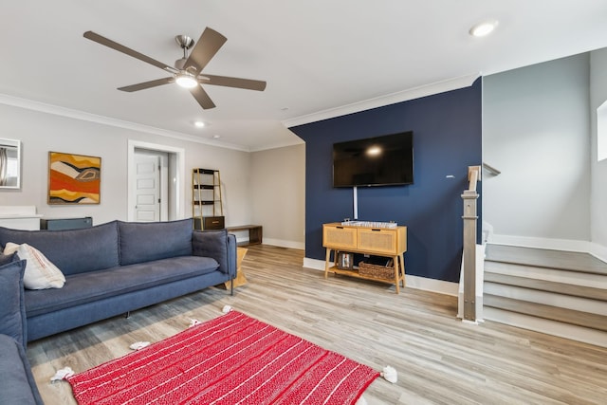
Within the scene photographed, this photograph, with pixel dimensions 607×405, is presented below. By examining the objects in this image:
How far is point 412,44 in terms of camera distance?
2369 mm

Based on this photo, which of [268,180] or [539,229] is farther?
[268,180]

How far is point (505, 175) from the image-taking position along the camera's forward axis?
160 inches

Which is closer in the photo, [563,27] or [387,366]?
[387,366]

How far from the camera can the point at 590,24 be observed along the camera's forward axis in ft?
6.86

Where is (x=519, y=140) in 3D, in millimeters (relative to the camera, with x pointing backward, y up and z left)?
(-3945, 934, -3268)

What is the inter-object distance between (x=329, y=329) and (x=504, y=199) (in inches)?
142

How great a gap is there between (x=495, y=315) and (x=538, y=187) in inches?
98.6

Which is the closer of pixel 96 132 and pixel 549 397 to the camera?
pixel 549 397

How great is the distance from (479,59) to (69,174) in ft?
18.7

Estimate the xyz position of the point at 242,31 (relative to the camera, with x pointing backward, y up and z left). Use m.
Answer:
(-2.18, 1.43, 0.51)

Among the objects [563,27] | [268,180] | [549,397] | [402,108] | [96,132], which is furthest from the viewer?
[268,180]

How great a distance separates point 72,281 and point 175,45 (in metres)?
2.20

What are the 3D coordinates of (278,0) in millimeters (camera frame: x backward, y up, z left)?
(-1828, 1418, 176)

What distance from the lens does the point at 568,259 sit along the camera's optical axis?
9.76ft

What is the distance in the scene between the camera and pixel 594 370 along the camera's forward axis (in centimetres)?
172

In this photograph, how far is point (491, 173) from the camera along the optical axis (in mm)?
4086

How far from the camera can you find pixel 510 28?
2.14m

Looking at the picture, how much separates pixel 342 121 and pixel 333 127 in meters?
0.18

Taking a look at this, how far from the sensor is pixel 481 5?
1.89m

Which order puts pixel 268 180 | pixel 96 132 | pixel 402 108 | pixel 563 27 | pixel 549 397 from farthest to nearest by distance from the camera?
1. pixel 268 180
2. pixel 96 132
3. pixel 402 108
4. pixel 563 27
5. pixel 549 397

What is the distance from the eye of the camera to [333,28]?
216 centimetres

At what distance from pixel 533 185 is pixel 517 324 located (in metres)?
2.52
